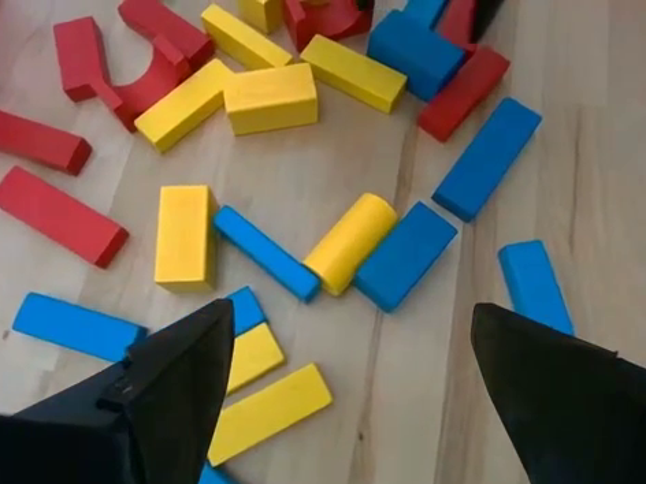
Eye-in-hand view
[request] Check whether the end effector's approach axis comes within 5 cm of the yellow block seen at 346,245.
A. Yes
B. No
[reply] A. Yes
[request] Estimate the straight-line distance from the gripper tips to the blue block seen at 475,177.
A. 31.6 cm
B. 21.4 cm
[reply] B. 21.4 cm
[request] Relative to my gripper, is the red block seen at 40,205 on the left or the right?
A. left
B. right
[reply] A. left
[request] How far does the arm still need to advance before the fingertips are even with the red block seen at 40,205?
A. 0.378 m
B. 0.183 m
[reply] B. 0.183 m
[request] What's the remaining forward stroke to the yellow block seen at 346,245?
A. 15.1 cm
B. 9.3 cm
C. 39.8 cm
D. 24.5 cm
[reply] A. 15.1 cm
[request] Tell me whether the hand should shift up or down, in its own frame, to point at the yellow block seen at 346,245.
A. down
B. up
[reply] A. down
